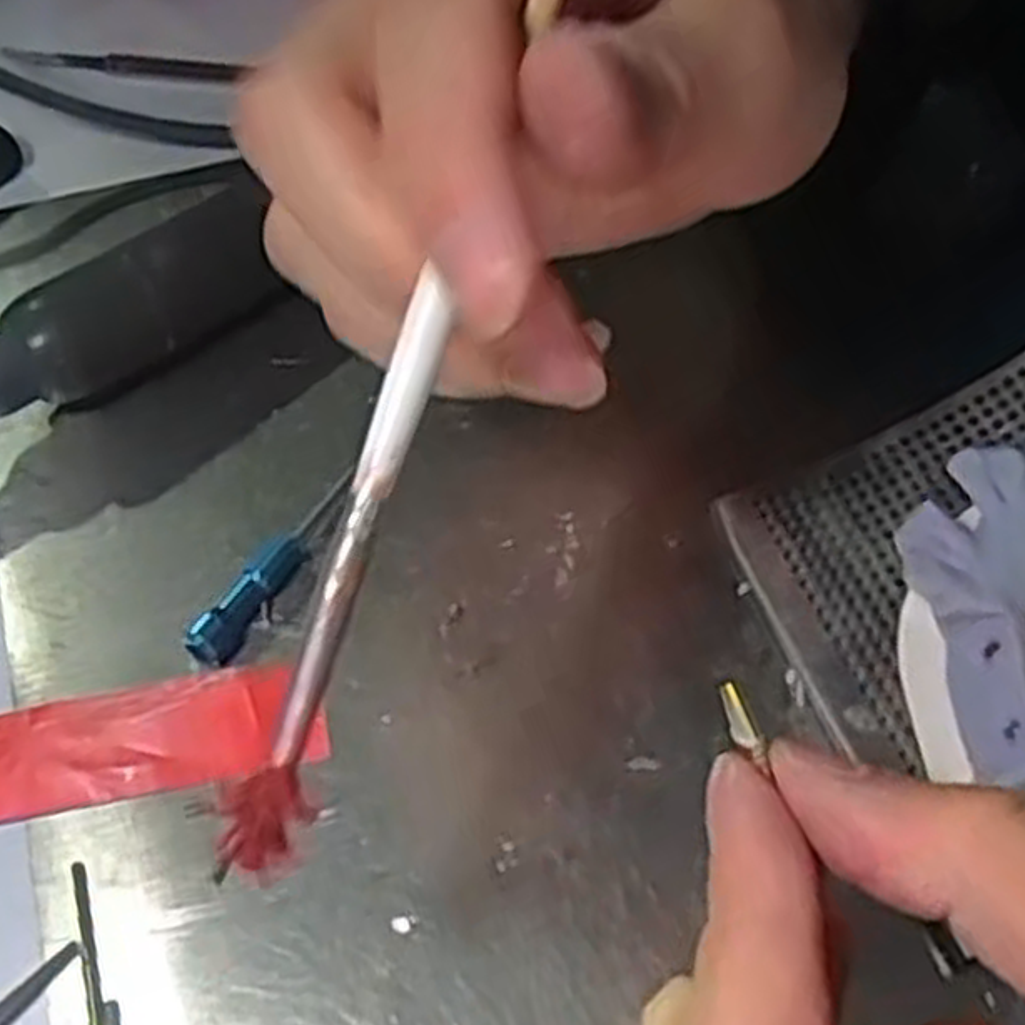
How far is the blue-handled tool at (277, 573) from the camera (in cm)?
26.0
